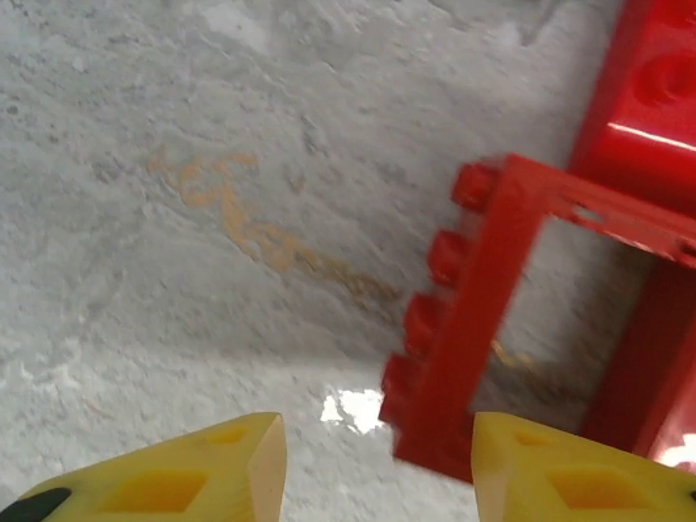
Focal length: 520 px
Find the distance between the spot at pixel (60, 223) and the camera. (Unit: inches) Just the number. 5.3
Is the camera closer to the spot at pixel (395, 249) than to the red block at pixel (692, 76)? Nope
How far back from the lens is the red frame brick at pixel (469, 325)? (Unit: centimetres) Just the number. 9.7
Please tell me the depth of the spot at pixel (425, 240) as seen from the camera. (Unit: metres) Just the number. 0.125
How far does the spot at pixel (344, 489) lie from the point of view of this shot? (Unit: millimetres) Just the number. 140
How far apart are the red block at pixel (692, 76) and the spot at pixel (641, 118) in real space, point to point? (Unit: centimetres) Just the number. 1.2
